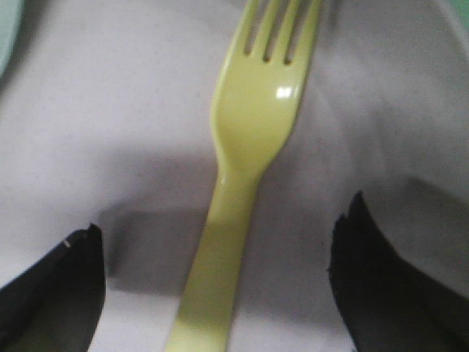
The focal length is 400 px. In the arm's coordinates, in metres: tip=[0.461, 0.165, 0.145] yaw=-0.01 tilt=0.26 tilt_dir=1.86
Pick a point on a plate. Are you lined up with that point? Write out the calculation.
Plate: at (95, 135)
Spot straight below the gripper: (217, 244)
Gap right in the picture ≈ -0.039 m
Gap up in the picture ≈ 0.035 m
Picture right, in the arm's axes = (cos(yaw), sin(yaw)) = (cos(-0.01), sin(-0.01)) = (1.000, -0.010)
Picture up, in the arm's axes = (-sin(yaw), cos(yaw)) = (0.010, 1.000)
Move = gap right * picture right + gap up * picture up = -0.039 * (1.000, -0.010) + 0.035 * (0.010, 1.000) = (-0.039, 0.035) m
Target = tip + move = (0.461, 0.165) + (-0.039, 0.035) = (0.422, 0.200) m
Distance to move = sqrt((-0.039)^2 + 0.035^2) = 0.052 m
Lined up (within 0.02 m)? 0.052 >= 0.02, so no
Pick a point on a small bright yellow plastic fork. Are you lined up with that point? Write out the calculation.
Small bright yellow plastic fork: at (259, 86)
Spot straight below the gripper: (217, 244)
Gap right in the picture ≈ 0.014 m
Gap up in the picture ≈ 0.049 m
Picture right, in the arm's axes = (cos(yaw), sin(yaw)) = (cos(-0.01), sin(-0.01)) = (1.000, -0.010)
Picture up, in the arm's axes = (-sin(yaw), cos(yaw)) = (0.010, 1.000)
Move = gap right * picture right + gap up * picture up = 0.014 * (1.000, -0.010) + 0.049 * (0.010, 1.000) = (0.014, 0.049) m
Target = tip + move = (0.461, 0.165) + (0.014, 0.049) = (0.475, 0.214) m
Distance to move = sqrt(0.014^2 + 0.049^2) = 0.051 m
Lined up (within 0.02 m)? 0.051 >= 0.02, so no
